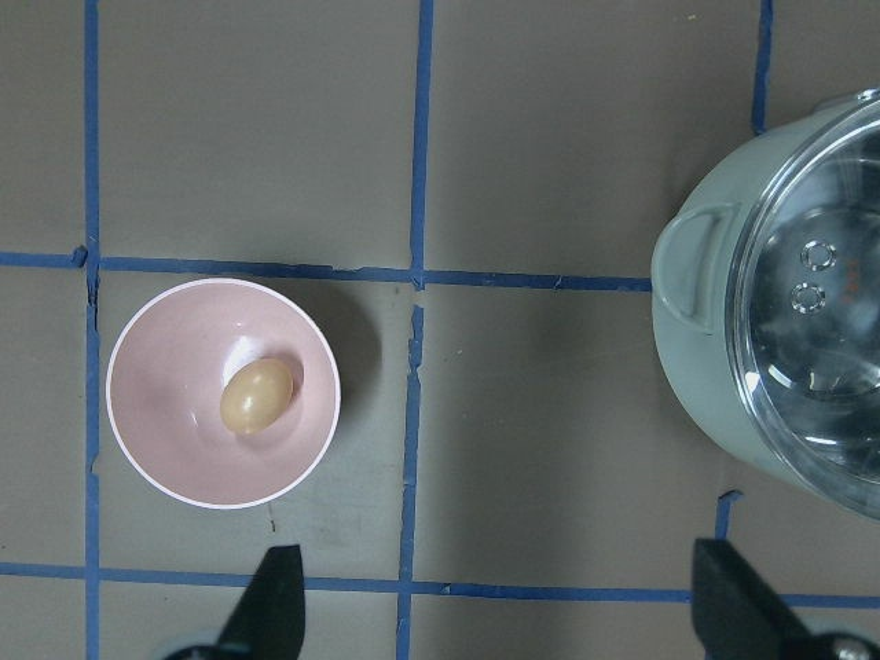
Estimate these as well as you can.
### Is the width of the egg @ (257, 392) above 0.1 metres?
no

